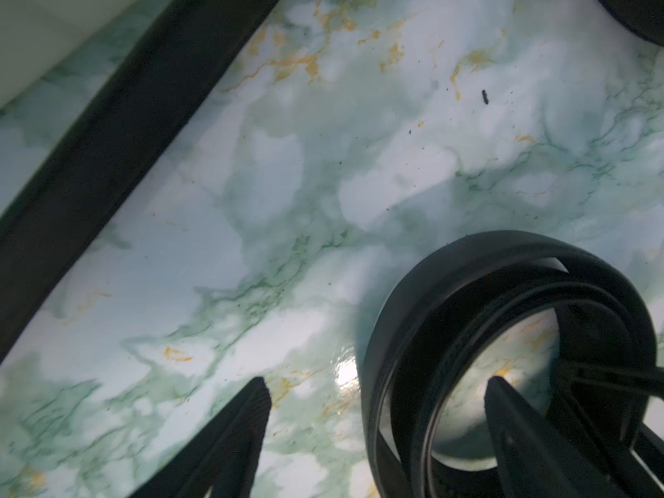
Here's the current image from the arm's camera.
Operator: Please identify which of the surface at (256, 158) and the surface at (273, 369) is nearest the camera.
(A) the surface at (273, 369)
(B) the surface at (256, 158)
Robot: B
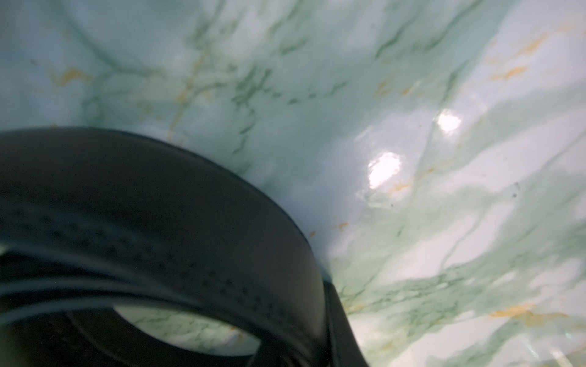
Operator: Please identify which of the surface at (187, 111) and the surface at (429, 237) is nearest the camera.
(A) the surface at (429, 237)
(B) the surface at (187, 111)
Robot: B
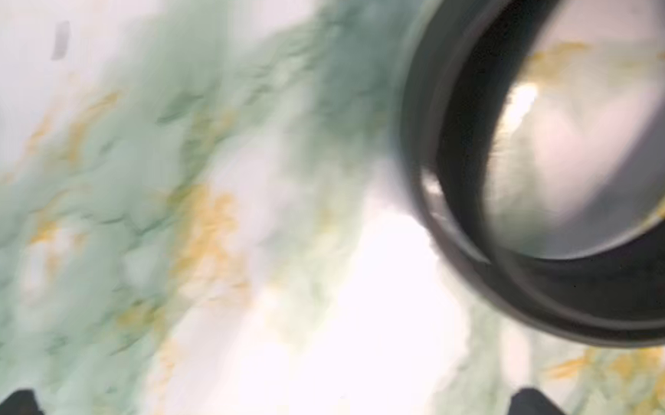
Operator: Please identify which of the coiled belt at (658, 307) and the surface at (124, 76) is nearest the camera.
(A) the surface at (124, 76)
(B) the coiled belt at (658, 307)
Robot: A
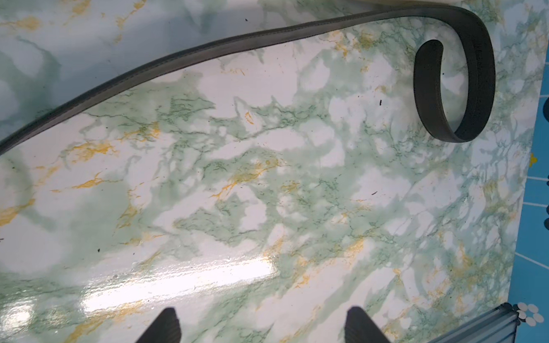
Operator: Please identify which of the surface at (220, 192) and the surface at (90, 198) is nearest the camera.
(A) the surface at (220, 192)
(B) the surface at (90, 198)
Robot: B
